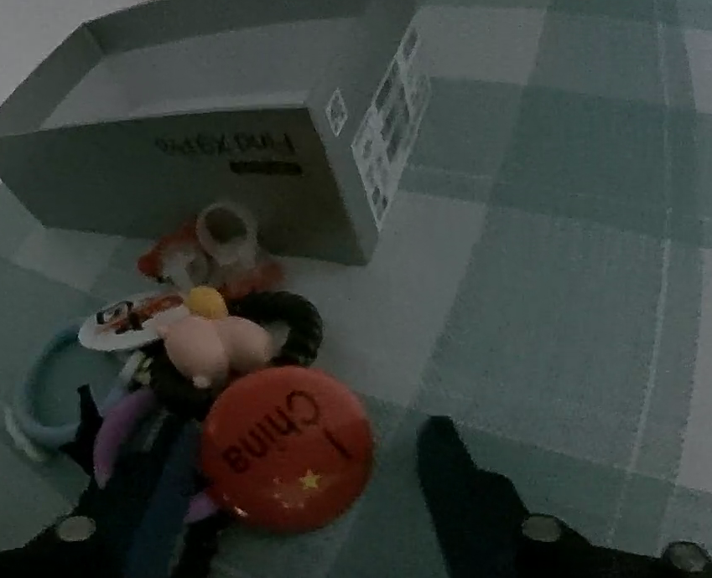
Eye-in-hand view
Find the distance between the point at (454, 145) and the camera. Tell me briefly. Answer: The distance from the camera to the point at (454, 145) is 18.3 cm.
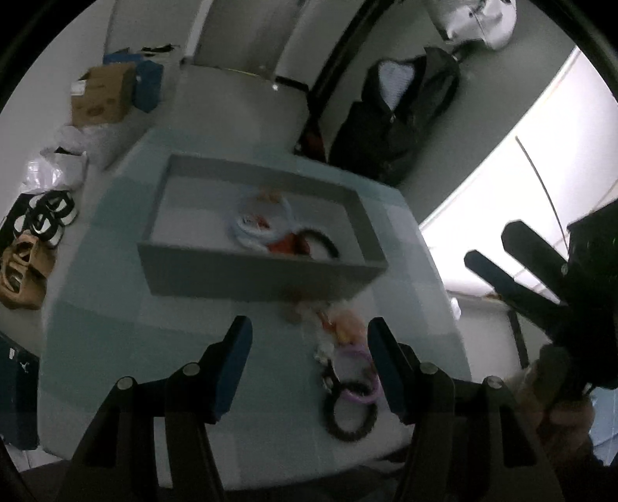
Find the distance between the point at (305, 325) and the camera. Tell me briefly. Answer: The distance from the camera to the point at (305, 325) is 18.9 cm.
